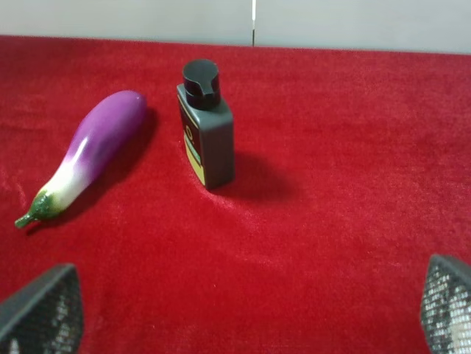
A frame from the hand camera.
the pump bottle at pixel column 207, row 136 depth from viewpoint:
38.6 cm
lateral move to align with the eggplant at pixel column 85, row 151:
Left by 15.1 cm
remaining TCP advance to the eggplant at pixel column 85, row 151:
32.1 cm
the pump bottle at pixel column 207, row 136 left/right from fingers:
Left by 2.6 cm
the red cloth at pixel column 331, row 244 lateral side vs the fingertips:
Right
camera range to the red cloth at pixel column 331, row 244:
41.5 cm
